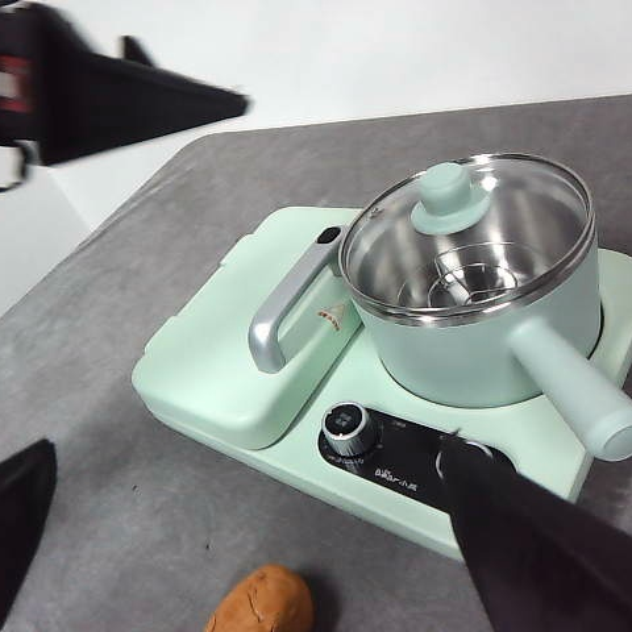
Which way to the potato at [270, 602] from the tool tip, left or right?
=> Right, that's it.
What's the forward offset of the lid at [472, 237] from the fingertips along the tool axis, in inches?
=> The lid at [472, 237]: 10.8 in.
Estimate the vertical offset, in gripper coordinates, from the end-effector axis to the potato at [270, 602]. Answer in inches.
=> It's 9.0 in down in the gripper's frame.
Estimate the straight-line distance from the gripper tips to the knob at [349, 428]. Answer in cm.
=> 28.9 cm, roughly.
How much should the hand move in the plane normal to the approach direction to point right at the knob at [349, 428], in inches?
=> Shift 2.7 in right and 5.7 in down.
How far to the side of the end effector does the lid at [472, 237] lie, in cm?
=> Just about 14.5 cm right.
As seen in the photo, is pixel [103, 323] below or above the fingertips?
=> Pixel [103, 323] appears above the fingertips in the photo.
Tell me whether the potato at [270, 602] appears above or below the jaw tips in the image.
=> The potato at [270, 602] appears below the jaw tips in the image.
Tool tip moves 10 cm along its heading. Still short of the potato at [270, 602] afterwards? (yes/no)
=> Yes
